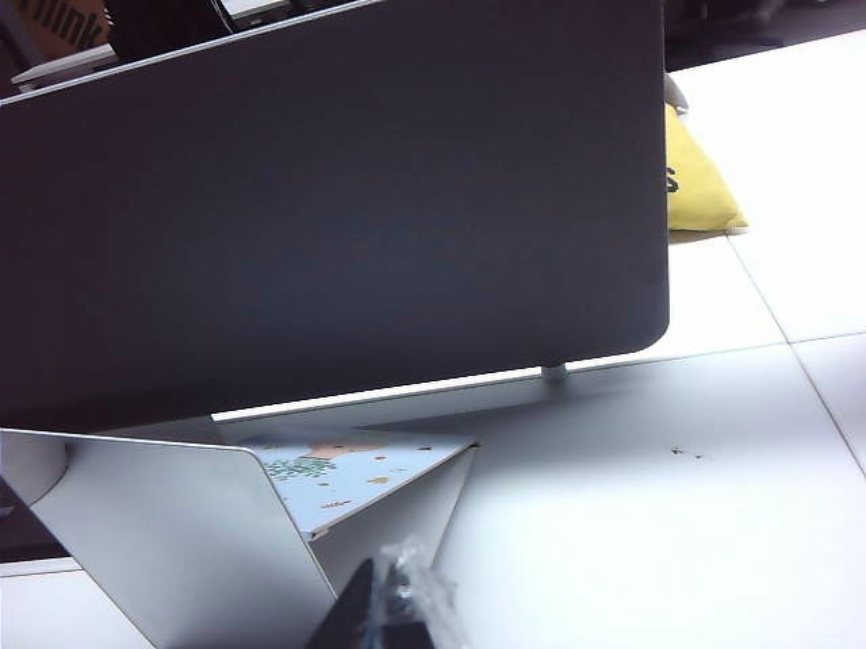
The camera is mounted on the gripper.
### How far is the silver folded stand @ 176,542 from where the picture was taken? Give it in meters.
0.343

### What's the sideways correction so the jaws line up with the silver folded stand @ 176,542? Give it in meters. Use signs: + is right.
-0.141

